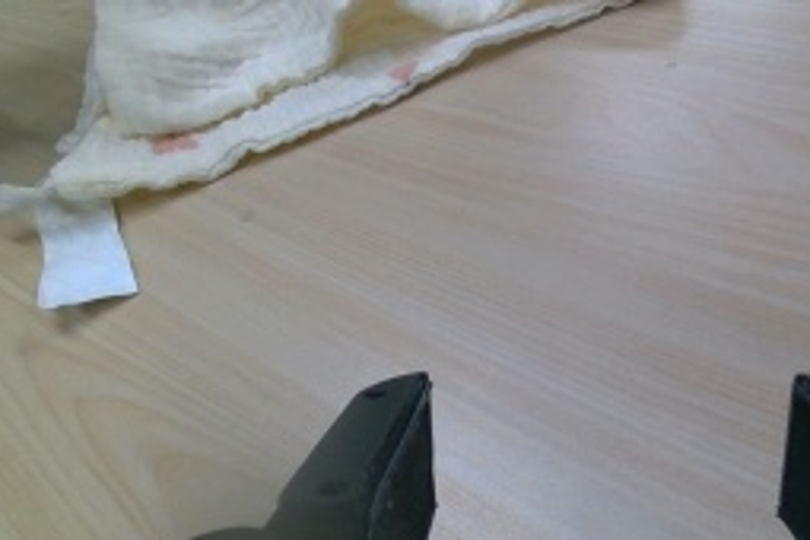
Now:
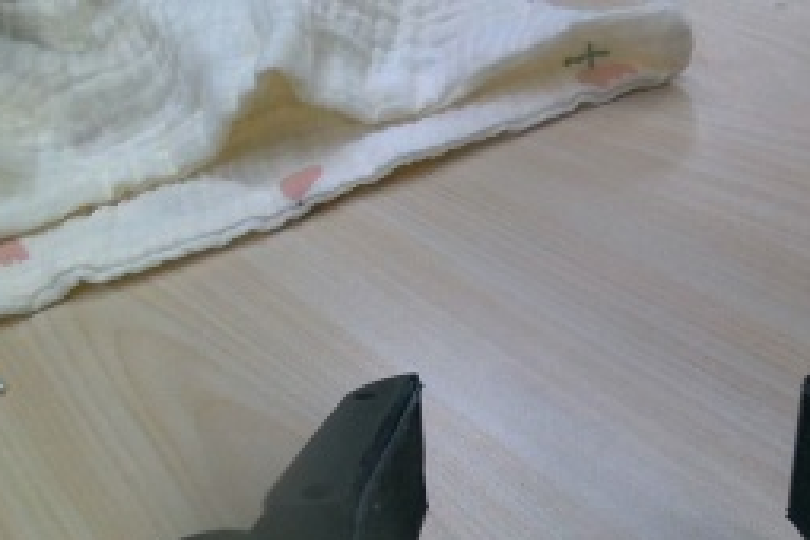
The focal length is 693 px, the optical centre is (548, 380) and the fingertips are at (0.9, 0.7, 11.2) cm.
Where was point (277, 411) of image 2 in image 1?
[234, 459]
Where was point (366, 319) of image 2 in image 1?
[308, 367]
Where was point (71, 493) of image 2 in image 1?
out of view
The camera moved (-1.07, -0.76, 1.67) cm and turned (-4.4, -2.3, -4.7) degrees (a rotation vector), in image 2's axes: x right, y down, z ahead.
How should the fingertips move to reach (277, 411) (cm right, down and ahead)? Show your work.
Same point in image 1: (234, 459)
Lens distortion: small
Without the rotation = (234, 459) rotated by (4.4, 2.3, 4.7) degrees = (265, 380)
Disparity in y = 380 − 411 = -31 px
Pixels from centre = 380 − 380 = 0 px
Depth = (focal length × move down − pixels from centre × move ahead) ÷ disparity = (693 × (-0.76) − 0 × 1.67) ÷ (-31) = (-526.68 − 0) ÷ (-31) = -526.68 ÷ (-31) = 17.0 cm
Right of the camera = (x − centre x) × depth ÷ focal length = (277 − 548) × 17.0 ÷ 693 = -6.6 cm
Down from the camera = (y − centre y) × depth ÷ focal length = (411 − 380) × 17.0 ÷ 693 = 0.8 cm
Offset = (right, down, depth) − fingertips = (-6.6, 0.8, 17.0) − (0.9, 0.7, 11.2) = (-7.5, 0.1, 5.8) cm
Would the fingertips close on that exact spot? no
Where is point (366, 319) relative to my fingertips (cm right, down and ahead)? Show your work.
Same point in image 1: (308, 367)
Lens distortion: small
Without the rotation = (308, 367) rotated by (4.4, 2.3, 4.7) degrees = (342, 296)
Disparity in x = 342 − 366 = -24 px
Pixels from centre = 342 − 548 = -206 px
Depth = (focal length × move right − pixels from centre × move ahead) ÷ disparity = (693 × (-1.07) − (-206) × 1.67) ÷ (-24) = (-741.51 − (-344.02)) ÷ (-24) = -397.49 ÷ (-24) = 16.6 cm
Right of the camera = (x − centre x) × depth ÷ focal length = (366 − 548) × 16.6 ÷ 693 = -4.4 cm
Down from the camera = (y − centre y) × depth ÷ focal length = (319 − 380) × 16.6 ÷ 693 = -1.5 cm
Offset = (right, down, depth) − fingertips = (-4.4, -1.5, 16.6) − (0.9, 0.7, 11.2) = (-5.3, -2.2, 5.4) cm
Would the fingertips close on that exact spot? no
